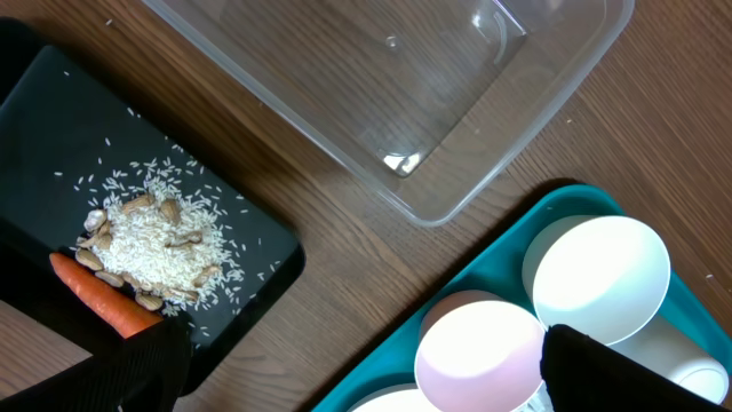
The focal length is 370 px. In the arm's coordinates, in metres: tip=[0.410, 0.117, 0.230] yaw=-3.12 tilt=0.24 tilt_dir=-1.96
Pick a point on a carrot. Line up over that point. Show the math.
Carrot: pixel (122, 314)
Going straight down, the gripper lands at: (339, 183)
Offset right in the image: about -0.186 m
Offset up in the image: about -0.108 m
Image right, in the arm's axes = (cos(yaw), sin(yaw)) = (cos(-3.12), sin(-3.12)) = (-1.000, -0.022)
Image up, in the arm's axes = (-sin(yaw), cos(yaw)) = (0.022, -1.000)
Move = offset right * image right + offset up * image up = -0.186 * (-1.000, -0.022) + (-0.108) * (0.022, -1.000) = (0.184, 0.112) m
Goal = tip + move = (0.410, 0.117) + (0.184, 0.112) = (0.594, 0.229) m
Distance to move = sqrt(0.184^2 + 0.112^2) = 0.215 m
Lined up before moving (within 0.02 m)? 0.215 >= 0.02, so no
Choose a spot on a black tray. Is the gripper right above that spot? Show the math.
Black tray: pixel (62, 112)
Going straight down, the gripper lands at: (339, 183)
Offset right in the image: about -0.218 m
Offset up in the image: about 0.059 m
Image right, in the arm's axes = (cos(yaw), sin(yaw)) = (cos(-3.12), sin(-3.12)) = (-1.000, -0.022)
Image up, in the arm's axes = (-sin(yaw), cos(yaw)) = (0.022, -1.000)
Move = offset right * image right + offset up * image up = -0.218 * (-1.000, -0.022) + 0.059 * (0.022, -1.000) = (0.219, -0.054) m
Goal = tip + move = (0.410, 0.117) + (0.219, -0.054) = (0.629, 0.063) m
Distance to move = sqrt(0.219^2 + (-0.054)^2) = 0.226 m
Lined up (within 0.02 m)? 0.226 >= 0.02, so no
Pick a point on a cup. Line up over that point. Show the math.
Cup: pixel (596, 270)
Going straight down, the gripper lands at: (339, 183)
Offset right in the image: about 0.237 m
Offset up in the image: about -0.081 m
Image right, in the arm's axes = (cos(yaw), sin(yaw)) = (cos(-3.12), sin(-3.12)) = (-1.000, -0.022)
Image up, in the arm's axes = (-sin(yaw), cos(yaw)) = (0.022, -1.000)
Move = offset right * image right + offset up * image up = 0.237 * (-1.000, -0.022) + (-0.081) * (0.022, -1.000) = (-0.239, 0.076) m
Goal = tip + move = (0.410, 0.117) + (-0.239, 0.076) = (0.171, 0.193) m
Distance to move = sqrt((-0.239)^2 + 0.076^2) = 0.251 m
Lined up before moving (within 0.02 m)? 0.251 >= 0.02, so no
